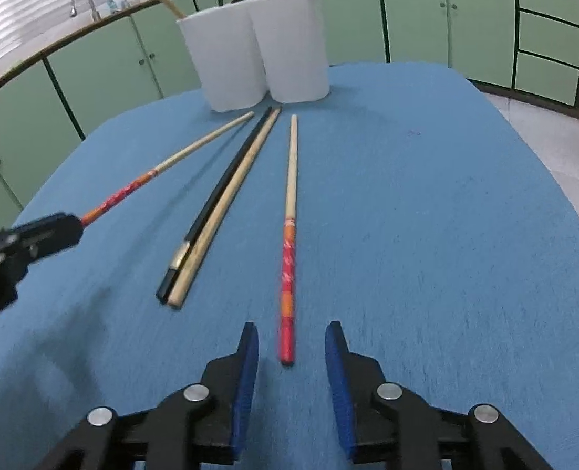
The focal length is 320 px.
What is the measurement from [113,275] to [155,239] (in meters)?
0.04

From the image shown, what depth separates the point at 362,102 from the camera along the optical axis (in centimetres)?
30.0

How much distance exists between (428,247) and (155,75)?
171.1 centimetres

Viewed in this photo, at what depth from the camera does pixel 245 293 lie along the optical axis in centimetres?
16.2

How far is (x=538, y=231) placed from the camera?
0.15 meters

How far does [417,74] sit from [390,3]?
1.49 meters

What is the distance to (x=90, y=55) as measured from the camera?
43.44 inches

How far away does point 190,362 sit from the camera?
13.9cm

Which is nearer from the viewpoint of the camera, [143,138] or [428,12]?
[143,138]

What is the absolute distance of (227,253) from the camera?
18.6cm

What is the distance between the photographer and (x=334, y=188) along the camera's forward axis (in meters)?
0.21

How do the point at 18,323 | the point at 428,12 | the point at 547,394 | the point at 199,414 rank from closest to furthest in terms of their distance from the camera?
the point at 199,414 < the point at 547,394 < the point at 18,323 < the point at 428,12

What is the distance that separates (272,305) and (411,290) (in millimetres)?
67

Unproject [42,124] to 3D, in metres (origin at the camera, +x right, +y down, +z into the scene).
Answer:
(-1.073, -0.495, 1.040)

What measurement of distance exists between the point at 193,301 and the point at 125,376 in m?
0.06

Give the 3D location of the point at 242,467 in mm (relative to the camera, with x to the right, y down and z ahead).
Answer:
(-19, 90, 100)

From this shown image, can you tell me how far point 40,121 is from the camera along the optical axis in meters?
1.02

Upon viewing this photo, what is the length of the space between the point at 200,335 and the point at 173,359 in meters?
0.02

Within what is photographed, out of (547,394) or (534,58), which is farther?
(534,58)

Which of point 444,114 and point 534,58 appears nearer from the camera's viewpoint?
point 444,114

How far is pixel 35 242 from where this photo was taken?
0.12 meters

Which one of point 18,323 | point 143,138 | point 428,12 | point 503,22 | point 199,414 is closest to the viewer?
point 199,414

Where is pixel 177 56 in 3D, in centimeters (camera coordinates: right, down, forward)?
(-61.1, -98.4, 150.3)
